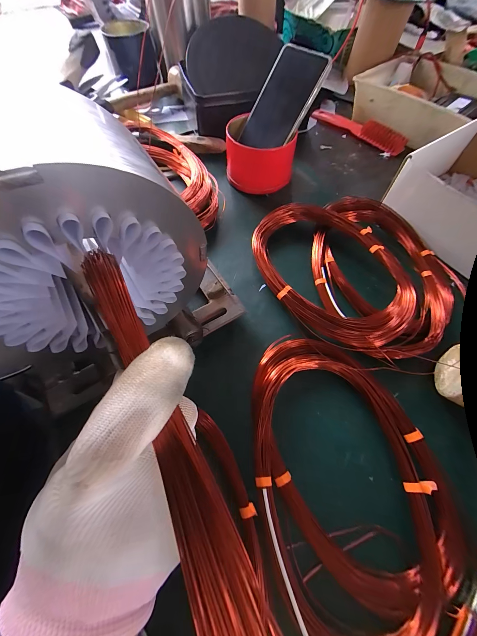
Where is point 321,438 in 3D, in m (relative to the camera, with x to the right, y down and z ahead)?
(0.078, 0.114, 0.229)

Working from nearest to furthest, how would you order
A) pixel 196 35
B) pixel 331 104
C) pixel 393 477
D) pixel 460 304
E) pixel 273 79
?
pixel 393 477, pixel 460 304, pixel 273 79, pixel 196 35, pixel 331 104

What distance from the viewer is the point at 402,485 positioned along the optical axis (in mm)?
204

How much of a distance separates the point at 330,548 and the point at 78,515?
7.58 inches

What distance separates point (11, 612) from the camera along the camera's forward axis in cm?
10.5

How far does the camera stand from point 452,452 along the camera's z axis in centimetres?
23.0

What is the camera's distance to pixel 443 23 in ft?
1.755

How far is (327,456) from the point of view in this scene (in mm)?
222

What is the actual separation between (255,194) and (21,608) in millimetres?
443

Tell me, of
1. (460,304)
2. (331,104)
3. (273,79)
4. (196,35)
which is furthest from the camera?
(331,104)

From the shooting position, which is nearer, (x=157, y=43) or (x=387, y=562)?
(x=387, y=562)

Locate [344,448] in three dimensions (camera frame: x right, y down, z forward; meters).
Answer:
(0.098, 0.120, 0.224)

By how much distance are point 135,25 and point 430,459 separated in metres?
0.893

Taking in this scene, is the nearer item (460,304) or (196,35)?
(460,304)

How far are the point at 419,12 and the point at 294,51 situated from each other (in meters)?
0.471

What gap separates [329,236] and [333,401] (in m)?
0.228

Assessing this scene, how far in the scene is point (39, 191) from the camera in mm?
96

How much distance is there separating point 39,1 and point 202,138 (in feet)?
3.989

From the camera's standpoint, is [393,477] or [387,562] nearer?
[387,562]

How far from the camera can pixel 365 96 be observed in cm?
45.6

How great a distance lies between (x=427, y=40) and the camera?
0.516m

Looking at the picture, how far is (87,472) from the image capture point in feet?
0.302

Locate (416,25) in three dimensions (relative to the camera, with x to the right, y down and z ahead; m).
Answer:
(0.401, -0.658, 0.547)
